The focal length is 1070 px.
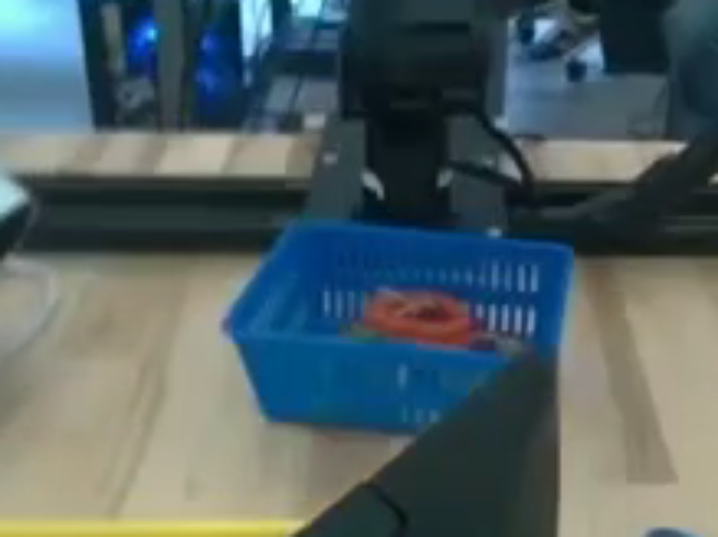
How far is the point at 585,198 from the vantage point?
0.69 m

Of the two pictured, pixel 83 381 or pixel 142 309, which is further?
pixel 142 309

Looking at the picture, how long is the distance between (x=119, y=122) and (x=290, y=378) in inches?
84.61

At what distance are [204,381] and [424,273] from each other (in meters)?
0.12

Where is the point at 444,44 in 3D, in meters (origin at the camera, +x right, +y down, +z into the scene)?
(0.048, -0.126, 0.593)

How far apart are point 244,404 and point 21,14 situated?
3296mm

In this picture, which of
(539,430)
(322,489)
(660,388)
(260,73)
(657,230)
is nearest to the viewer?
(539,430)

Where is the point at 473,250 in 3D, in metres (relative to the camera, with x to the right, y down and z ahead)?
(0.062, -0.010, 0.570)

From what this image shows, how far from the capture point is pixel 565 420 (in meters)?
0.52

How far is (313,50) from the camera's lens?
288.0 centimetres

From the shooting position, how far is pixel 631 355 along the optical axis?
56.5 centimetres

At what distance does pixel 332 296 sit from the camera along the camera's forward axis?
59.8cm

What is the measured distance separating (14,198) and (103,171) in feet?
0.83

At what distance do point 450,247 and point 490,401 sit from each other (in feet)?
1.59

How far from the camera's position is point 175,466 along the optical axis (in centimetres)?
50.8

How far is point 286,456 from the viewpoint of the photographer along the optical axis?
0.51 m

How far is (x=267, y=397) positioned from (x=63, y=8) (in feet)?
10.93

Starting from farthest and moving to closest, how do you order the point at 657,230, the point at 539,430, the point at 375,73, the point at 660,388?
the point at 657,230 → the point at 375,73 → the point at 660,388 → the point at 539,430

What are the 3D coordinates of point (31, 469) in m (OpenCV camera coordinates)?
(-0.140, 0.088, 0.512)

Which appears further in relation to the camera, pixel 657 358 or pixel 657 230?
pixel 657 230

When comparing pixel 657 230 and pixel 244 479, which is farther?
pixel 657 230

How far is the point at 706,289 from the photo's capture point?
62.4cm

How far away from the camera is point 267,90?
103.42 inches
